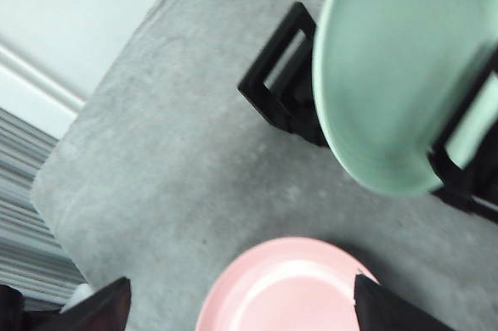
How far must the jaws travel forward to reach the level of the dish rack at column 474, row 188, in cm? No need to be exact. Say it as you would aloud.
eighteen centimetres

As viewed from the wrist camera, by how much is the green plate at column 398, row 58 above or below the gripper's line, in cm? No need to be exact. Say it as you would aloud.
six centimetres up

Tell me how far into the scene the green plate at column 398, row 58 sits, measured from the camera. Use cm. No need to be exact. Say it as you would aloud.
twenty-nine centimetres

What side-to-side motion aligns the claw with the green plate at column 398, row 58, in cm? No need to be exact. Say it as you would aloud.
twelve centimetres to the right

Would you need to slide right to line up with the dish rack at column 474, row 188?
yes

